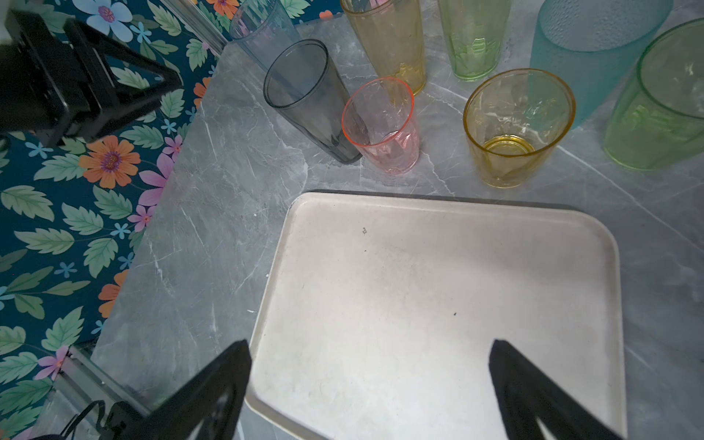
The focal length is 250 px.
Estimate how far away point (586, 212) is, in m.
0.248
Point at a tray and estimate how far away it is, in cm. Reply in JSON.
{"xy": [399, 283], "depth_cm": 29.2}
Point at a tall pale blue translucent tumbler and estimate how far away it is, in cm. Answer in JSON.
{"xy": [262, 31], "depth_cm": 32.5}
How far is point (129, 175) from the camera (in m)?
0.559
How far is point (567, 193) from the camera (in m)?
0.259
